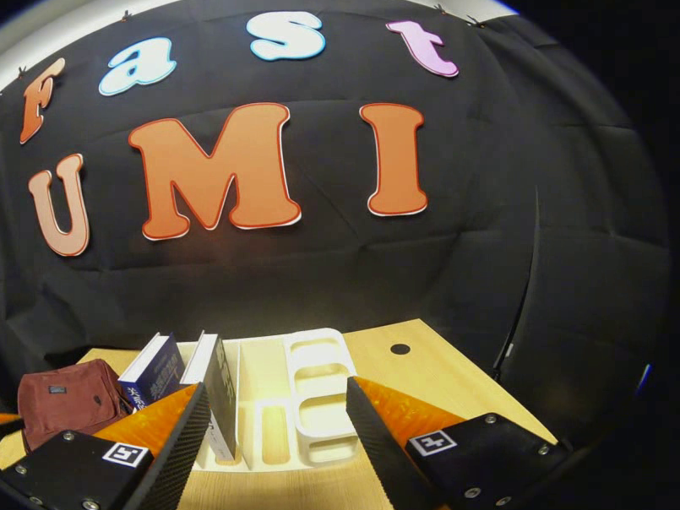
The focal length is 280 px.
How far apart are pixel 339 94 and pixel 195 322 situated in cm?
73.2

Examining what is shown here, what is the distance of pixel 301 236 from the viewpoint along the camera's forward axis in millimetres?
601

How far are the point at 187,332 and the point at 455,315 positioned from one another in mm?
811

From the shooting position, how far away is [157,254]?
53.0cm

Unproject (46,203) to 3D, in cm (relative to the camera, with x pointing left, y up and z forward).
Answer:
(76.2, 18.5, 39.3)

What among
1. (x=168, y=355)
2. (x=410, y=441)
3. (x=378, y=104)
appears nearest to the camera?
(x=410, y=441)

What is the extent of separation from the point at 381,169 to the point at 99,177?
0.663 m

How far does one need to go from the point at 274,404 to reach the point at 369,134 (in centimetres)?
68.3

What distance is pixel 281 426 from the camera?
1.359ft

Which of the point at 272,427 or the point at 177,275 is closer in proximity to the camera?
the point at 272,427

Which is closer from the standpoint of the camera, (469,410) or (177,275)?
(469,410)

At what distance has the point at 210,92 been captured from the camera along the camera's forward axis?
0.442 metres

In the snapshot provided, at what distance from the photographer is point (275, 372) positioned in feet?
1.585

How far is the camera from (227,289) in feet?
1.984

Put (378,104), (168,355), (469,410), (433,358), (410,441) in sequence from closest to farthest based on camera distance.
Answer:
(410,441)
(168,355)
(469,410)
(378,104)
(433,358)

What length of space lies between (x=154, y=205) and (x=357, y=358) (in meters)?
0.646

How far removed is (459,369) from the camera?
22.78 inches

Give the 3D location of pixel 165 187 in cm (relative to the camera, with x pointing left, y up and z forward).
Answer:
(36.2, 17.3, 48.2)

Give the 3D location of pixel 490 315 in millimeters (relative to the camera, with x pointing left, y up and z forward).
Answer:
(-546, -221, 832)

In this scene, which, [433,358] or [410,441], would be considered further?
[433,358]

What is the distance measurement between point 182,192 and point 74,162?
33.6 centimetres

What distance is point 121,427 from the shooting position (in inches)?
2.46

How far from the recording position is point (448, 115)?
22.54 inches
